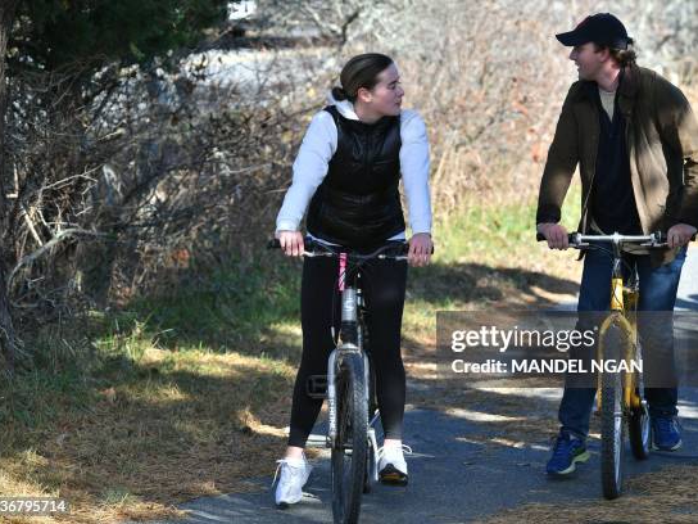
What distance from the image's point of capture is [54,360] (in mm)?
17681

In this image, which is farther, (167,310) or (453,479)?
(167,310)

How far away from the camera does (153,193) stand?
2188cm

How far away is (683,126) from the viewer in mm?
13836

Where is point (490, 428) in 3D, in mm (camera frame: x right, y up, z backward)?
(756, -886, -16777)

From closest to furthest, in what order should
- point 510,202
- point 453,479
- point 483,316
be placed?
1. point 453,479
2. point 483,316
3. point 510,202

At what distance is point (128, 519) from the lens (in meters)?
13.1

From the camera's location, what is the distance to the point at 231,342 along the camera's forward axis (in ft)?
68.9

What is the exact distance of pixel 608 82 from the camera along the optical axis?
13838 millimetres

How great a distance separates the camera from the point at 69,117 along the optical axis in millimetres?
19087

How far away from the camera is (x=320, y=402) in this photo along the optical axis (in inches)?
528

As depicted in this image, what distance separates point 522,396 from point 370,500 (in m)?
5.21

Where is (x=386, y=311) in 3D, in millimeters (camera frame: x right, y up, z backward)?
(157, -204, -13023)

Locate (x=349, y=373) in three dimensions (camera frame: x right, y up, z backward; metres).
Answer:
(0.00, -0.43, -12.27)

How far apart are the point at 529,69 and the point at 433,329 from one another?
1118cm

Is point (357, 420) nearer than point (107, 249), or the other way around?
point (357, 420)

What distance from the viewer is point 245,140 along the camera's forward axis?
75.2 feet

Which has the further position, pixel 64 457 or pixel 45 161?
pixel 45 161

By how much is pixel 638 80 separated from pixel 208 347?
7.10m

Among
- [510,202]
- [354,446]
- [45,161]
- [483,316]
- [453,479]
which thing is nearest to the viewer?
[354,446]

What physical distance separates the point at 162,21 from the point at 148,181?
3149 mm

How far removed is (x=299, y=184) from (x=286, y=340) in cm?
880

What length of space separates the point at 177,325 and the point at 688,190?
8.13 m
